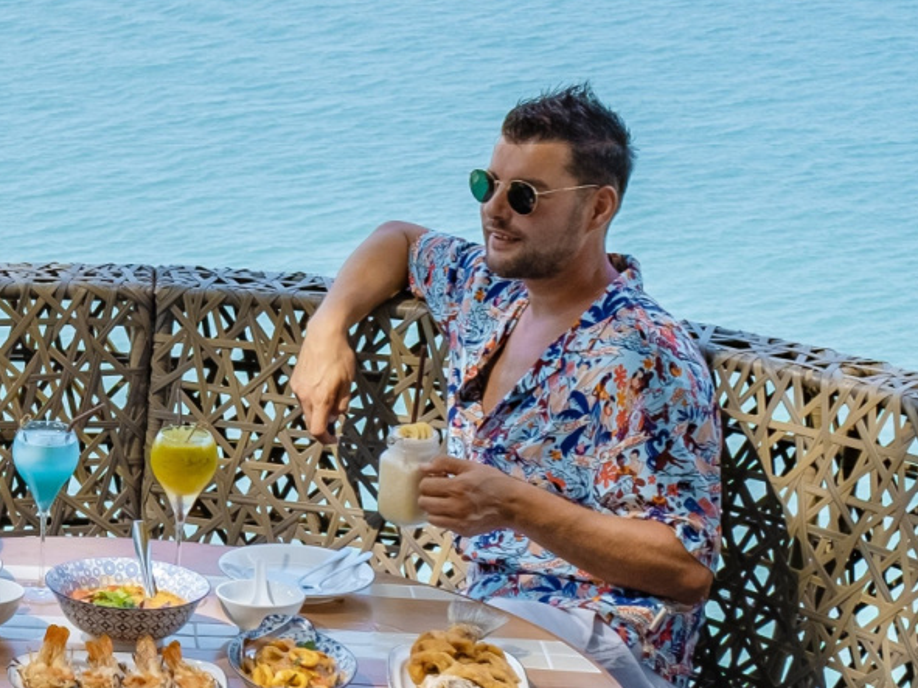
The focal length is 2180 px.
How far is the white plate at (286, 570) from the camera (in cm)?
312.5
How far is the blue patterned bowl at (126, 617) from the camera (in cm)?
276.9
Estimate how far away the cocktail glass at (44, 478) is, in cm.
297.7
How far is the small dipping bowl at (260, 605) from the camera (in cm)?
289.1
